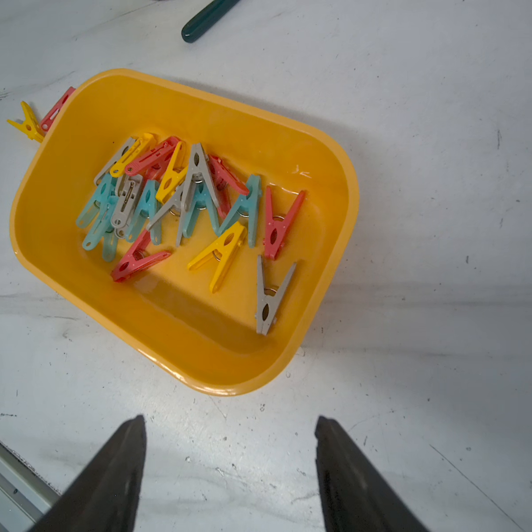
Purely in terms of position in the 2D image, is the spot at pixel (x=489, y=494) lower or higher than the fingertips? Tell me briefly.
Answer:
The spot at pixel (x=489, y=494) is lower in the 2D image.
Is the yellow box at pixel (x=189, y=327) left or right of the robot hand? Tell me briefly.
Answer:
Confirmed: left.
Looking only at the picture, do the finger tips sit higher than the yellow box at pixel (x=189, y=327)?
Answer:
No.
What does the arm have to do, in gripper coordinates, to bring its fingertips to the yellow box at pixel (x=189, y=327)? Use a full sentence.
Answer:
Move the gripper 1.5 inches left, 2.5 inches down and 5.4 inches forward.
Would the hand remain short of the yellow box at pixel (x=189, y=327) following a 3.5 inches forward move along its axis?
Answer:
Yes
